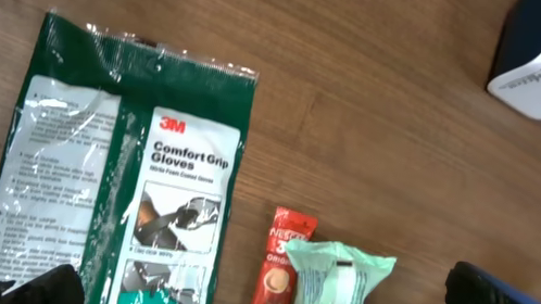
depth reading for the spot at pixel <188, 73> (centimeters) = 24
foreground pick, the spot at pixel <430, 300> vs the spot at pixel <287, 298> = spot at pixel <287, 298>
the spot at pixel <110, 285> z distance from camera (centimeters) = 20
